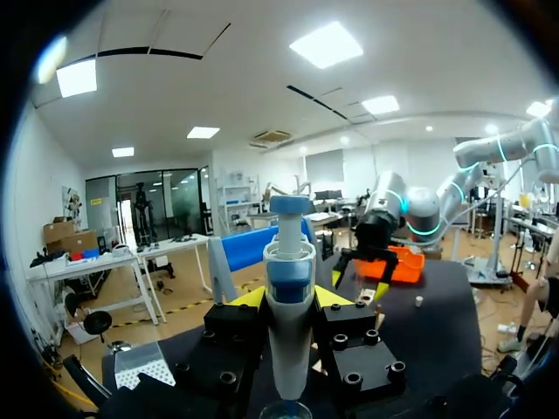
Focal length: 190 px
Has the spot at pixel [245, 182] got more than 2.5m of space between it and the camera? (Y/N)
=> Y
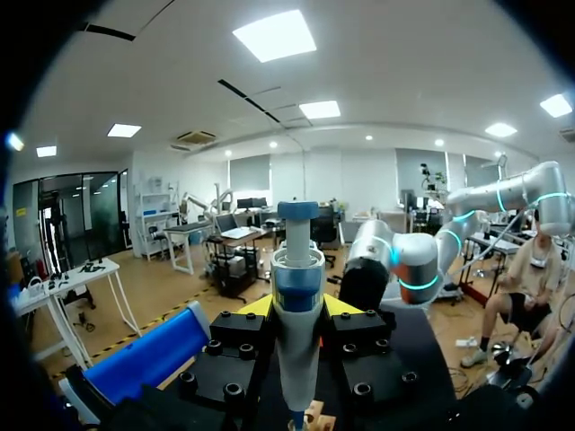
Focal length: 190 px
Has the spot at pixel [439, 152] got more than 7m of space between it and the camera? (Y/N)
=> N
